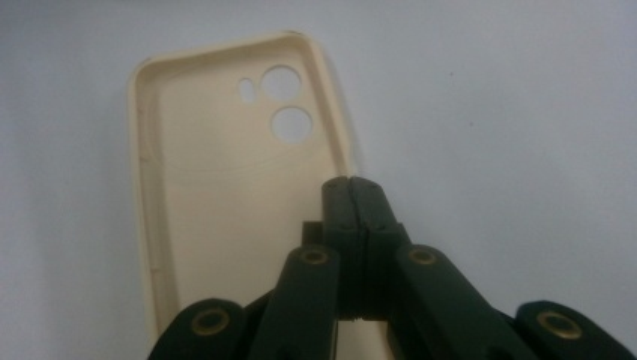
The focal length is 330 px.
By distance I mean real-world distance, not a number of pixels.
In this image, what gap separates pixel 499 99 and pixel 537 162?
0.104ft

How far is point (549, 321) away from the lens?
5.6cm

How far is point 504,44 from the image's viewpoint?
151 millimetres

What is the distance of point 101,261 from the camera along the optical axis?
0.397ft

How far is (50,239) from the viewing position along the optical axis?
0.123 metres

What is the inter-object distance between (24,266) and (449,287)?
0.147m

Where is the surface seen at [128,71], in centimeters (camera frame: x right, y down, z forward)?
(-8.3, -4.8, 14.3)

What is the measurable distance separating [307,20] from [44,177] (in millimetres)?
130

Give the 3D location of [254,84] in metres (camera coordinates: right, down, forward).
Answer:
(-0.027, -0.042, 0.142)

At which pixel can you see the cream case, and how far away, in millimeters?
(218, 180), 129 millimeters

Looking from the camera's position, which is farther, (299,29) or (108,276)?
(299,29)

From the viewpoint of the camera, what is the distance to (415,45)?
0.491 feet

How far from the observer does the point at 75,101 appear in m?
0.138

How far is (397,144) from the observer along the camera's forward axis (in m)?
0.136

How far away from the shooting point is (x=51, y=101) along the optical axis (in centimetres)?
13.8

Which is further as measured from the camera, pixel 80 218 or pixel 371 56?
pixel 371 56
